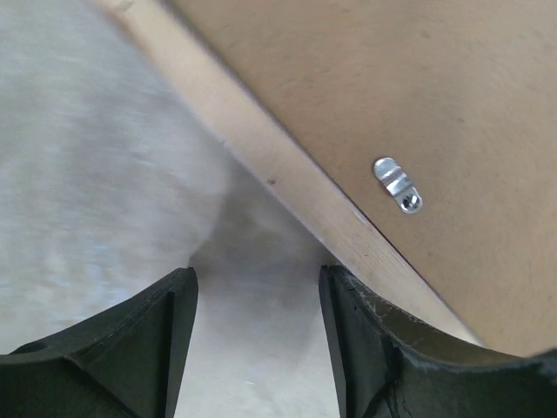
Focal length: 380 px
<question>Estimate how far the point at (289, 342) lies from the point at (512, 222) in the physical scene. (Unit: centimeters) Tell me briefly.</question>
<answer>Around 10.2 centimeters, point to point.</answer>
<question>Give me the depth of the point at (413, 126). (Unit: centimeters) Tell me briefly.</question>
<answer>Somewhere near 12.5 centimeters.</answer>
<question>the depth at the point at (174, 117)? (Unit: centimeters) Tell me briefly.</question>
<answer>Around 13.1 centimeters.</answer>
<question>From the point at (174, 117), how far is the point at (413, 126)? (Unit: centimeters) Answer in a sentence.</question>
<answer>The distance is about 8.2 centimeters.</answer>
